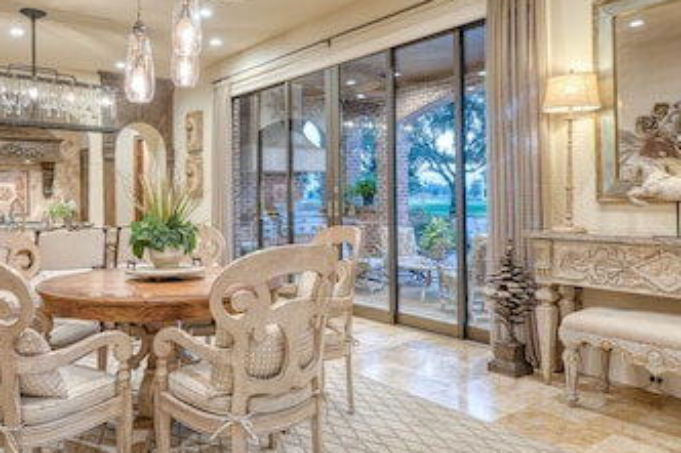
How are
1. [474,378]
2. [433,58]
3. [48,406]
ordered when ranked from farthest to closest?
[433,58] > [474,378] > [48,406]

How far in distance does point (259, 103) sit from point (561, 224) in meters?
4.02

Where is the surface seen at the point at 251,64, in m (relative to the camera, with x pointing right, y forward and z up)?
(-1.11, 6.57, 1.97)

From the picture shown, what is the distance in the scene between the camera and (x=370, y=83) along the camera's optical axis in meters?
5.38

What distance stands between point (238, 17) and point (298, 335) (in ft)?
14.2

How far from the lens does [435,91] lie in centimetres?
489

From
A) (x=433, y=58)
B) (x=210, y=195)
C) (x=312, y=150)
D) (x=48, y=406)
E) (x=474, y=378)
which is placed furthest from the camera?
(x=210, y=195)

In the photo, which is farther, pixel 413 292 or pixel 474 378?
pixel 413 292

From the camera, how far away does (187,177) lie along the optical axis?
7615 mm

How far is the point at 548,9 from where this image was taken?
392cm

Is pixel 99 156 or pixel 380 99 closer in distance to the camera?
pixel 380 99

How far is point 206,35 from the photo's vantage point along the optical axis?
6.05 meters

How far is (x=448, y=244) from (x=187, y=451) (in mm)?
2957

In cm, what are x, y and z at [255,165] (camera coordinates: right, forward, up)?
(-110, 680, 77)

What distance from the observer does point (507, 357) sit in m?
3.93

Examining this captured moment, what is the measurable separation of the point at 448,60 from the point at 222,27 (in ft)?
8.23

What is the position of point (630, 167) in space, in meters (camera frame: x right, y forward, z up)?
(1.63, 3.51, 0.36)

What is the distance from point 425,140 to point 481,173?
0.65m

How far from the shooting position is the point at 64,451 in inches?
98.5

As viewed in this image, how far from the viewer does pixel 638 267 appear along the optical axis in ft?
10.8

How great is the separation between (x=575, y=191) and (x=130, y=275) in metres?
2.87

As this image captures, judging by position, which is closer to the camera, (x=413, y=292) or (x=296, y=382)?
(x=296, y=382)

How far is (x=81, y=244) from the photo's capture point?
13.6ft
